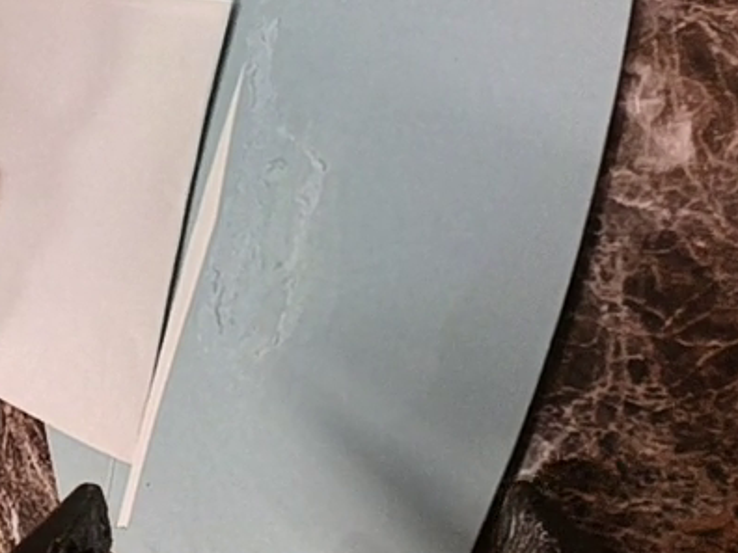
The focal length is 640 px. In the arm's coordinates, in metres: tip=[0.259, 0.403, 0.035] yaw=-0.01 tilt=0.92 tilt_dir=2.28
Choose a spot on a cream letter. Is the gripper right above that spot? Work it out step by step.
Cream letter: at (77, 175)
Where the gripper would land: (384, 489)
Error right in the image ≈ -0.091 m
Error up in the image ≈ 0.071 m
Image right, in the arm's axes = (cos(yaw), sin(yaw)) = (cos(-0.01), sin(-0.01)) = (1.000, -0.010)
Image up, in the arm's axes = (-sin(yaw), cos(yaw)) = (0.010, 1.000)
Move = error right × image right + error up × image up = -0.091 × (1.000, -0.010) + 0.071 × (0.010, 1.000) = (-0.090, 0.072) m
Goal = tip + move = (0.259, 0.403) + (-0.090, 0.072) = (0.169, 0.475) m
Distance to move = √((-0.090)² + 0.072²) = 0.115 m
Lined up (within 0.02 m)? 0.115 ≥ 0.02, so no
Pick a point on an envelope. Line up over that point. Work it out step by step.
Envelope: at (431, 120)
Where the gripper would land: (384, 489)
Error right in the image ≈ 0.012 m
Error up in the image ≈ 0.068 m
Image right, in the arm's axes = (cos(yaw), sin(yaw)) = (cos(-0.01), sin(-0.01)) = (1.000, -0.010)
Image up, in the arm's axes = (-sin(yaw), cos(yaw)) = (0.010, 1.000)
Move = error right × image right + error up × image up = 0.012 × (1.000, -0.010) + 0.068 × (0.010, 1.000) = (0.013, 0.068) m
Goal = tip + move = (0.259, 0.403) + (0.013, 0.068) = (0.272, 0.471) m
Distance to move = √(0.013² + 0.068²) = 0.069 m
Lined up before moving (within 0.02 m)? 0.069 ≥ 0.02, so no
